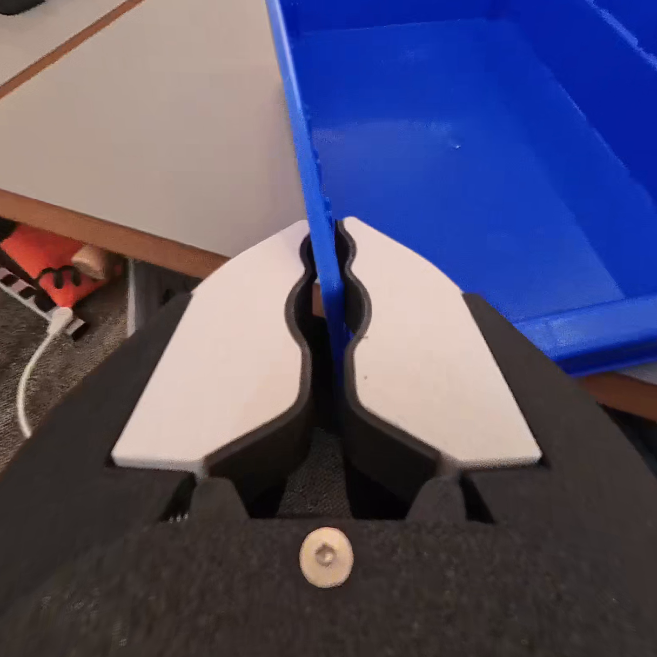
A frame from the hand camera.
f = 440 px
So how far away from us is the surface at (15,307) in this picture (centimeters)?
Its depth is about 103.1 cm.

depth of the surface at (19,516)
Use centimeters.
6.2 cm from the camera.

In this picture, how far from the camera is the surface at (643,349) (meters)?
It's roughly 0.153 m from the lens.

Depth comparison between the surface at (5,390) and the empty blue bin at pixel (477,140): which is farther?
The surface at (5,390), by depth.

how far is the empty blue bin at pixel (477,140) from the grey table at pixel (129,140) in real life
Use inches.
~8.6 in

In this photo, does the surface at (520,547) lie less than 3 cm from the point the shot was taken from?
no

